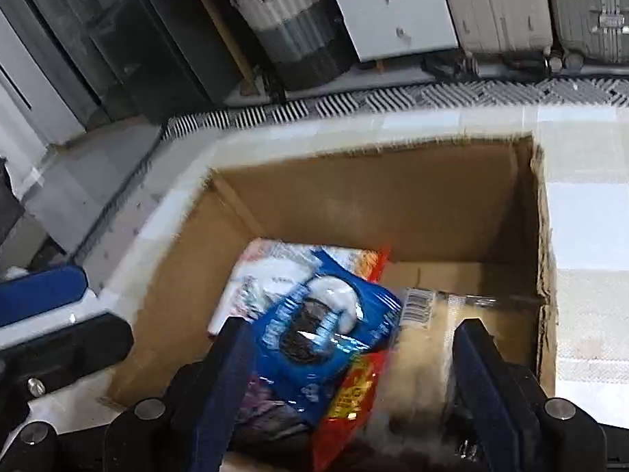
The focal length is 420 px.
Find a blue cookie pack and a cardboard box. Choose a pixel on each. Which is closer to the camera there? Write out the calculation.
Blue cookie pack: pixel (336, 317), depth ~ 21.1 cm
Cardboard box: pixel (457, 212), depth ~ 25.5 cm
Compare the depths: 21.1 < 25.5
Closer to the camera: blue cookie pack
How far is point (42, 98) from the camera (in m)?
2.665
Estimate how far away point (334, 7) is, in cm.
175.8
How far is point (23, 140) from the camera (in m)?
2.881
